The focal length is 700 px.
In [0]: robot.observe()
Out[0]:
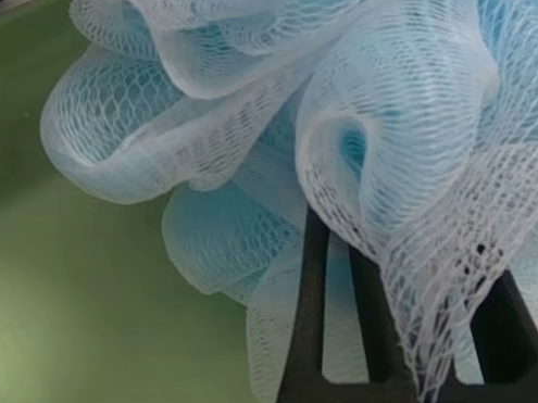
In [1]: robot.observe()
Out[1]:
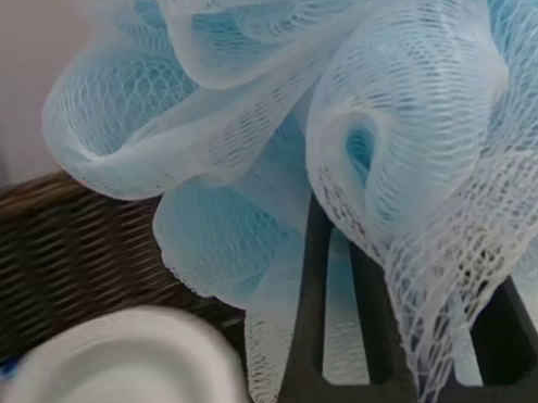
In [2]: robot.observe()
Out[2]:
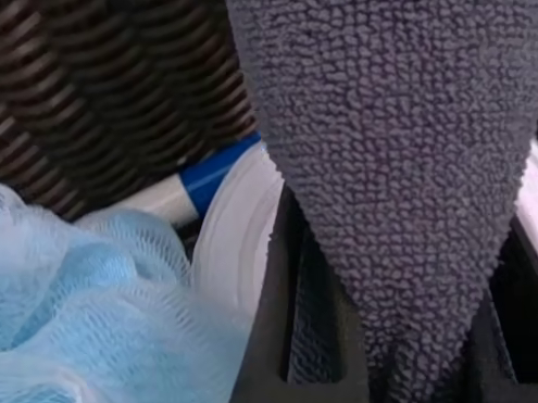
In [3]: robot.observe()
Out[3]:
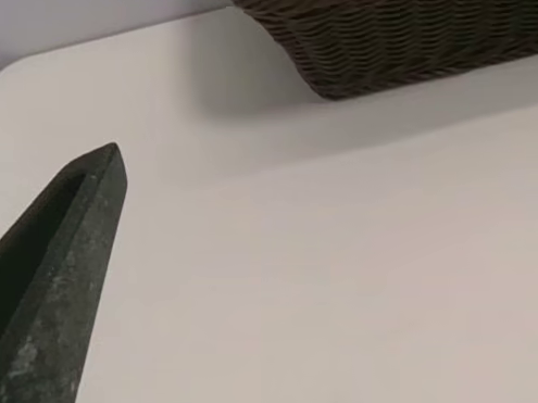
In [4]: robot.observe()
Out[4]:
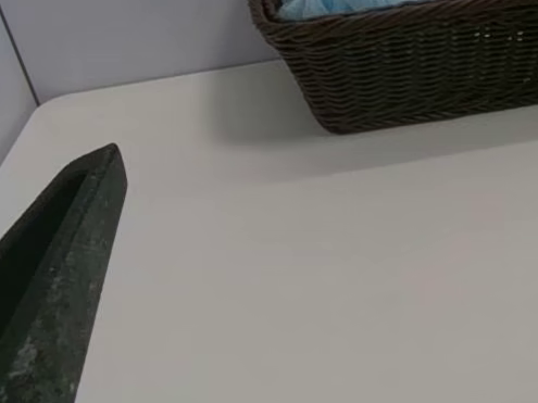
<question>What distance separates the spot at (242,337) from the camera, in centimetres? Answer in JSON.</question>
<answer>{"answer_cm": 36}</answer>
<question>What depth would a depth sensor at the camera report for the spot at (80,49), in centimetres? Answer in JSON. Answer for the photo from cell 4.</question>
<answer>{"answer_cm": 64}</answer>
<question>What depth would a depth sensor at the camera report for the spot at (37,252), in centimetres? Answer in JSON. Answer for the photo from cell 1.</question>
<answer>{"answer_cm": 35}</answer>
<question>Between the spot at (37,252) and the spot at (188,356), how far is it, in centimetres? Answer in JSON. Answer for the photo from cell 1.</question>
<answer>{"answer_cm": 9}</answer>
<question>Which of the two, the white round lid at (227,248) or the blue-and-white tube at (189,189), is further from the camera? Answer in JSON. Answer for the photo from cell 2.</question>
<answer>{"answer": "blue-and-white tube"}</answer>
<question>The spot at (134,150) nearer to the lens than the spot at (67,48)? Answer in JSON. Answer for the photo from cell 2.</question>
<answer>{"answer": false}</answer>
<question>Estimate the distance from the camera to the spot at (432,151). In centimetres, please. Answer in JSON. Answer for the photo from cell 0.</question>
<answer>{"answer_cm": 9}</answer>
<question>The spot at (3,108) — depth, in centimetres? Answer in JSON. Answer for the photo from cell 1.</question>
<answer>{"answer_cm": 31}</answer>
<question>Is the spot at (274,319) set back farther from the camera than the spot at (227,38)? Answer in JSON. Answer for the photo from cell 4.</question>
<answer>{"answer": false}</answer>
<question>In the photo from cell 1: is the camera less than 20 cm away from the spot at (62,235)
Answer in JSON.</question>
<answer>{"answer": false}</answer>
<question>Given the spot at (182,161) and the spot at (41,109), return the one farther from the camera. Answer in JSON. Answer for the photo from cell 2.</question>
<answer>{"answer": "spot at (182,161)"}</answer>
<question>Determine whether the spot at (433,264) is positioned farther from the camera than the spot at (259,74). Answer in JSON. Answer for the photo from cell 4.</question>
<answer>{"answer": false}</answer>
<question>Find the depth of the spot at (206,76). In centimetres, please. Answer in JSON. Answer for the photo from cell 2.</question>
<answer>{"answer_cm": 22}</answer>
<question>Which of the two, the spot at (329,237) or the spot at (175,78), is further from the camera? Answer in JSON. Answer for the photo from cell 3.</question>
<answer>{"answer": "spot at (175,78)"}</answer>
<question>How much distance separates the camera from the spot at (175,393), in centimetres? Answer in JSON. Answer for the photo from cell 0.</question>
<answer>{"answer_cm": 16}</answer>
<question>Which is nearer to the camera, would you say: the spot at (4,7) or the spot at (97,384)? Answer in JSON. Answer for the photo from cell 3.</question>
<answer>{"answer": "spot at (97,384)"}</answer>
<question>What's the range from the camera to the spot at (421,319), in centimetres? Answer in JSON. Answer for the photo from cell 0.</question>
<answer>{"answer_cm": 8}</answer>
